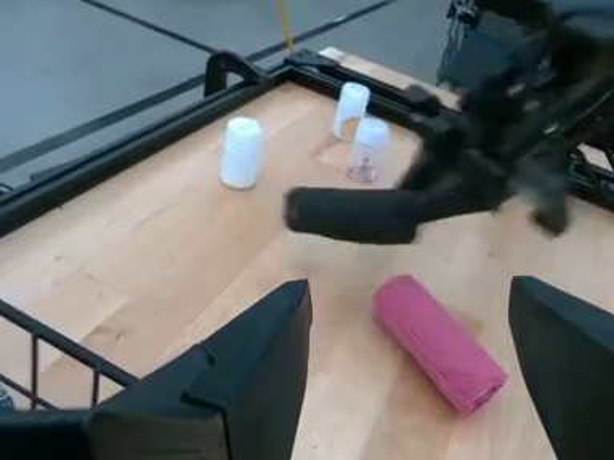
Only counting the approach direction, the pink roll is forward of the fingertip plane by 7.2 in.
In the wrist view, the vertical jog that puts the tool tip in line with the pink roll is 6.4 in down.
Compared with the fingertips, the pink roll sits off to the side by 2.2 in right.
